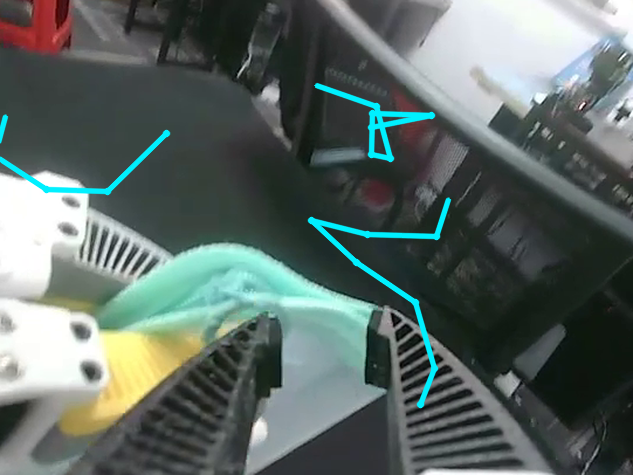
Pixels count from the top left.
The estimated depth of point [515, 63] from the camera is 205.7 centimeters.
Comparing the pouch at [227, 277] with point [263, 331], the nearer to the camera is point [263, 331].
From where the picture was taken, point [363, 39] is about 61.9 centimeters away.
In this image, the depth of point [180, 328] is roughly 15.1 centimeters.
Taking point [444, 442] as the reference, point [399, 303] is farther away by 46.8 centimeters.
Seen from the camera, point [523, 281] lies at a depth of 67.0 centimeters.
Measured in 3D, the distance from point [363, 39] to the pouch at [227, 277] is 52.7 centimeters.
